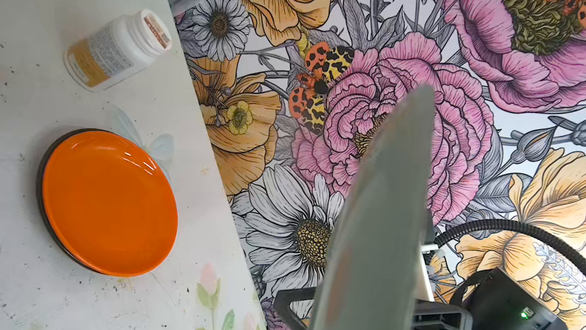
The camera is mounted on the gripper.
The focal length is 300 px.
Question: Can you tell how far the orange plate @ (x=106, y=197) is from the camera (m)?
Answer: 0.33 m

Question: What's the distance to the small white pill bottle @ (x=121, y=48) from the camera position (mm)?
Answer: 310 mm

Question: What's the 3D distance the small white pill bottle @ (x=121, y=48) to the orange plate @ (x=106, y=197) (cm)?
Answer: 15 cm

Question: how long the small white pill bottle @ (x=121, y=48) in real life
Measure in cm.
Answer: 11 cm

